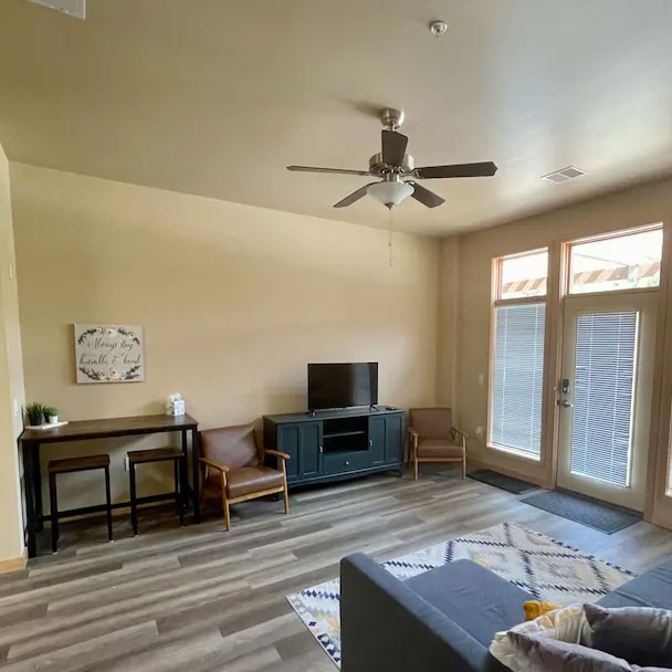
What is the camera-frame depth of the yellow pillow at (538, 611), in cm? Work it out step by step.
Opposite edges: (524, 611), (558, 606)
Real size across the view ≈ 12.5 cm
Apparent size = √((558 − 524)² + (611 − 606)²) = 34 px
Focal length ≈ 440 px
Depth = focal length × real size / apparent size = 440 × 12.5 / 34 = 161.8 cm
